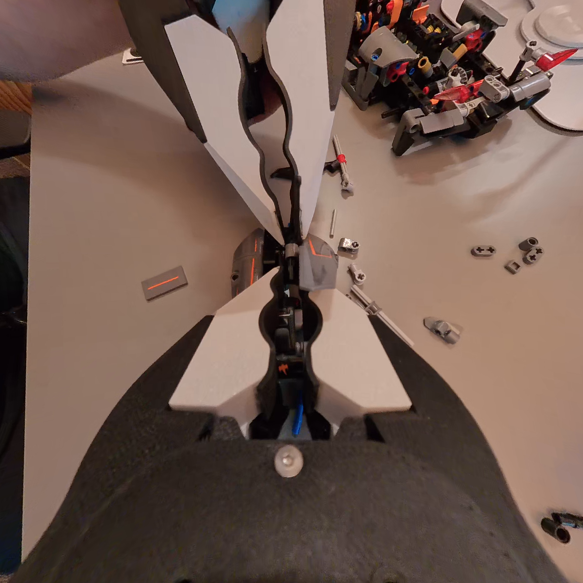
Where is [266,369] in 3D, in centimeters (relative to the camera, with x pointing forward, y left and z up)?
(7.3, 0.7, -2.3)

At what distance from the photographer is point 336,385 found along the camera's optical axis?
0.068 metres

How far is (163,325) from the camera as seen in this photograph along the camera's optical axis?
178 millimetres

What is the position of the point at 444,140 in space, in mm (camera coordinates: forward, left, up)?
(218, -137, 135)

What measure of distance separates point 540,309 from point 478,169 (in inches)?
4.83

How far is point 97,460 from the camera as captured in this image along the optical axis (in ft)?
0.172

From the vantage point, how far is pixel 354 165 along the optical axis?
215mm

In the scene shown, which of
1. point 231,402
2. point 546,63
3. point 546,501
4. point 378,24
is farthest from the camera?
point 378,24

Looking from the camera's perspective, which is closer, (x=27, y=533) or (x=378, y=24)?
(x=27, y=533)

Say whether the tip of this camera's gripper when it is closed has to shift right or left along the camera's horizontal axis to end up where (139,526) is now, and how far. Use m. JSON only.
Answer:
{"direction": "left", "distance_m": 0.026}

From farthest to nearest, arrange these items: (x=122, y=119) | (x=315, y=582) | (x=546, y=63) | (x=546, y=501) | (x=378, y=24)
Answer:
1. (x=122, y=119)
2. (x=378, y=24)
3. (x=546, y=63)
4. (x=546, y=501)
5. (x=315, y=582)

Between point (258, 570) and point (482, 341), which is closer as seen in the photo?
point (258, 570)

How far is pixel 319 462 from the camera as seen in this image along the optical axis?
0.049m

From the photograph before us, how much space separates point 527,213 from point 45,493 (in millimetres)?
383

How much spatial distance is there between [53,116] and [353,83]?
30.8cm

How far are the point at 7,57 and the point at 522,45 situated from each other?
479 mm

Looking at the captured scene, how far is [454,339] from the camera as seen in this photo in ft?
0.519

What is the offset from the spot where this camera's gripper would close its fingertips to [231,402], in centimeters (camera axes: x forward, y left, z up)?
(-8.8, 1.6, -4.4)

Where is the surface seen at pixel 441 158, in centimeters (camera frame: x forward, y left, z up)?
(21.2, -13.1, 11.6)

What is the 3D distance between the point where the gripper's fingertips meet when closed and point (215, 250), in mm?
77

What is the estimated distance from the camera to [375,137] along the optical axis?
22.4cm

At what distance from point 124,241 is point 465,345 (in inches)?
10.54

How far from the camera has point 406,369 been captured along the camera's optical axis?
74 mm

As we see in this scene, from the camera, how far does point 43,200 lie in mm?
220

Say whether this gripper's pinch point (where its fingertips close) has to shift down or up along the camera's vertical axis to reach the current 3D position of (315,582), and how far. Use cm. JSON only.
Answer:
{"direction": "down", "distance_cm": 5.8}

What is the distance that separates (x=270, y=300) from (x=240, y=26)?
128 mm

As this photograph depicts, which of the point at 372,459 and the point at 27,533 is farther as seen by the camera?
the point at 27,533
